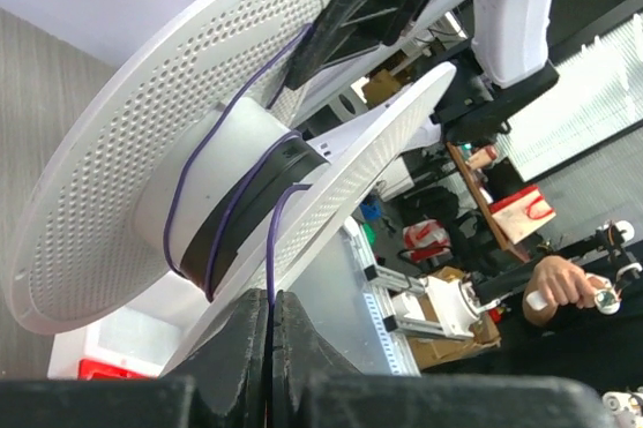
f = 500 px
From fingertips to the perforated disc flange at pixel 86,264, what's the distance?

0.086 metres

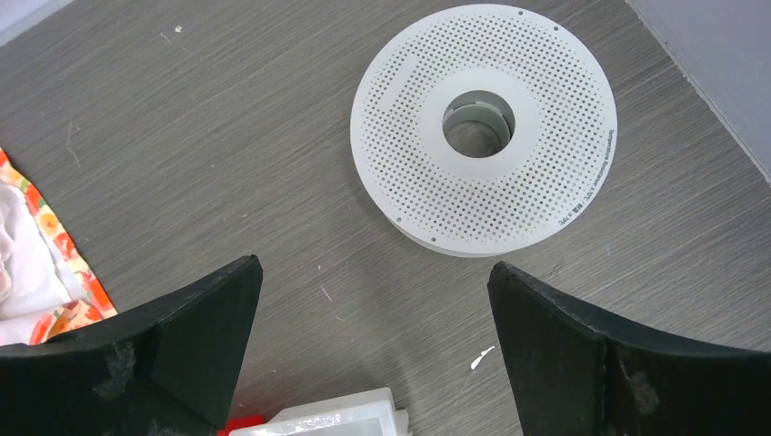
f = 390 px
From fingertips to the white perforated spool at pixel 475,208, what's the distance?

0.161 metres

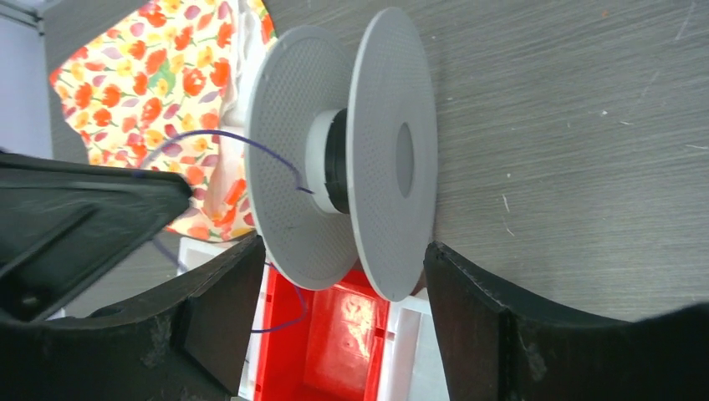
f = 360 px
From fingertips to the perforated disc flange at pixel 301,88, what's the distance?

0.132 metres

